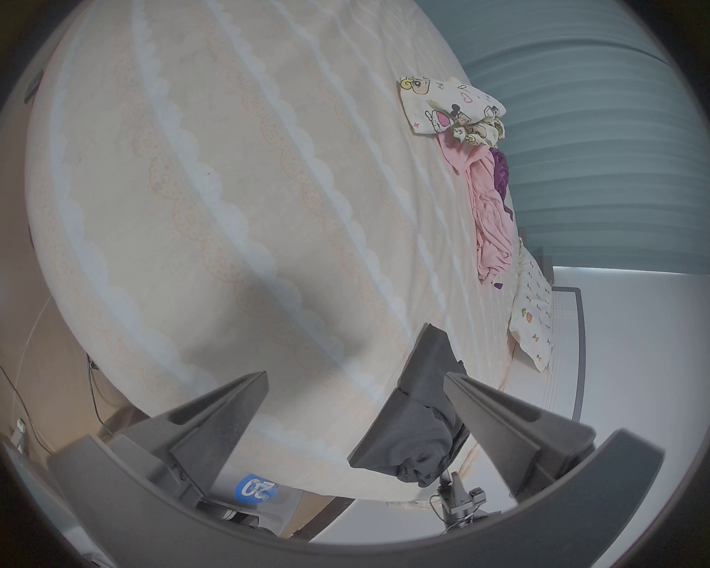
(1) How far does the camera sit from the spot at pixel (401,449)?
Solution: 0.188 m
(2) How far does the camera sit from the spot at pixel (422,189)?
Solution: 0.222 m
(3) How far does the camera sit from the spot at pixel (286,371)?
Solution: 0.123 m
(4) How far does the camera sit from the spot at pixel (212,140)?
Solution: 0.083 m
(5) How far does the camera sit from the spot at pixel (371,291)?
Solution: 0.174 m
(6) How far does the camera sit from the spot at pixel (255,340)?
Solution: 0.109 m
